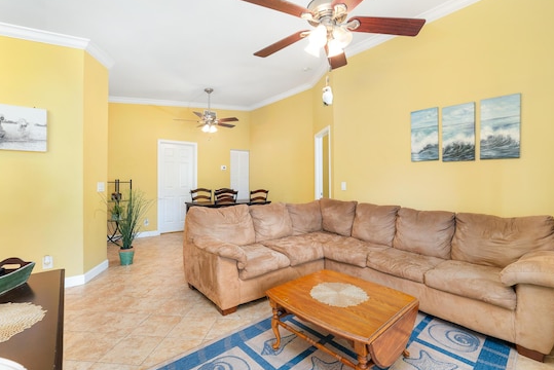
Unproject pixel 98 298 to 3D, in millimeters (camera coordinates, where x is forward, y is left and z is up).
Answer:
(2984, 1909, -1216)

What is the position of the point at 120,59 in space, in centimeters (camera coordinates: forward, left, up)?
(399, 228, 185)

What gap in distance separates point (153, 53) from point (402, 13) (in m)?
3.29

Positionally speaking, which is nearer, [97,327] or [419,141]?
[97,327]

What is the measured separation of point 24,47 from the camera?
3087mm

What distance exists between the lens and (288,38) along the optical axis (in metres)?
2.13

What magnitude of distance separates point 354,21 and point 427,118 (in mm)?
1733

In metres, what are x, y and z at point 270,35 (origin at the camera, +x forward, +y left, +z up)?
(3.33, 0.07, 1.89)

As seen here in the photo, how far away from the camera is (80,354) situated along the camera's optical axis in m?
2.06

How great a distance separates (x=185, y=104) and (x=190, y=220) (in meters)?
4.17

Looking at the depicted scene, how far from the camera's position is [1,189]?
3.01 m

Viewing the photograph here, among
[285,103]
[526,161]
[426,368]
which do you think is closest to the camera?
[426,368]

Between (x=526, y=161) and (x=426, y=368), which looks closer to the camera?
(x=426, y=368)

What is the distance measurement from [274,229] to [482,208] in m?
2.32

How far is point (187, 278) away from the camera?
10.3 ft

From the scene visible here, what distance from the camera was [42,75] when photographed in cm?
316

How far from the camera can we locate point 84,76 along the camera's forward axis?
3.38 meters

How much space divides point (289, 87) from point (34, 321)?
5.16 m

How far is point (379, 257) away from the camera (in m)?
2.70

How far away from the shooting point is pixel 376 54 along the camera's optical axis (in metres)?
3.50

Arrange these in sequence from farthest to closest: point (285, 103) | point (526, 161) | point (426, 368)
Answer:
point (285, 103)
point (526, 161)
point (426, 368)

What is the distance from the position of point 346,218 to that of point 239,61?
2856 mm

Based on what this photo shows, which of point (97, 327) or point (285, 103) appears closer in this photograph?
point (97, 327)
